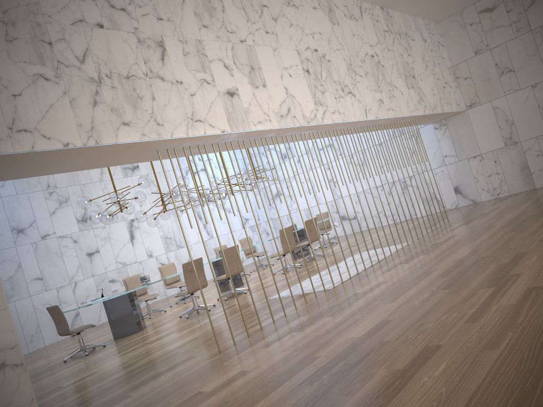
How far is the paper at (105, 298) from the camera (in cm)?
839.2
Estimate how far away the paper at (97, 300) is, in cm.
853.9
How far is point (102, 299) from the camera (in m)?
8.39
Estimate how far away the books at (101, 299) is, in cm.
845.8
